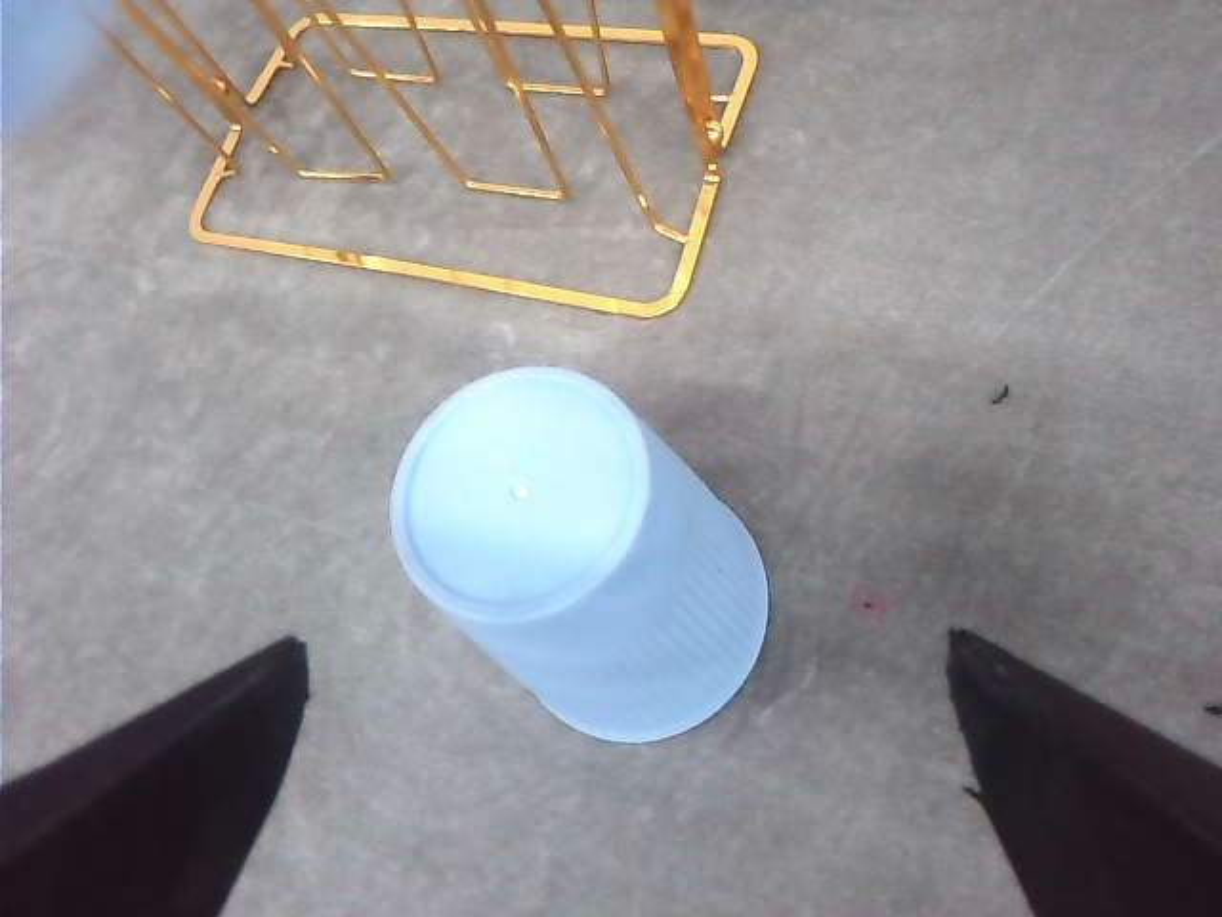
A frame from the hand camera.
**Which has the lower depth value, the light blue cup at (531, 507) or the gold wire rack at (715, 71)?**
light blue cup

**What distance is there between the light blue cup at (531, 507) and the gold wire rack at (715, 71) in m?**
0.243

